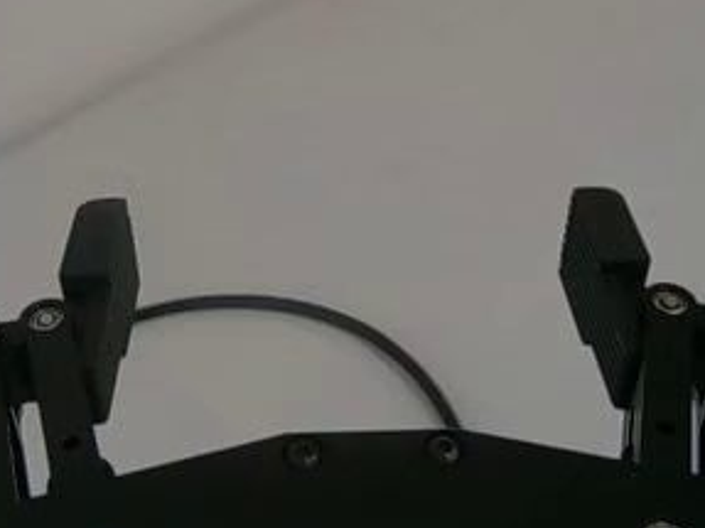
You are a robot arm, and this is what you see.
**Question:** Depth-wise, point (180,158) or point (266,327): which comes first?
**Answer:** Point (266,327).

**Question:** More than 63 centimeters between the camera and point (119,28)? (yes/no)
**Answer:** No.

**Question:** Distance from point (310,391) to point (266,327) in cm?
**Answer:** About 3.7 centimeters.

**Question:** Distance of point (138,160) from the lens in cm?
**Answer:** About 45.6 centimeters.

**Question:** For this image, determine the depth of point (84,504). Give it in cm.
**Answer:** About 11.0 centimeters.

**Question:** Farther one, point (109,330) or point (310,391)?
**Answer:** Point (310,391).

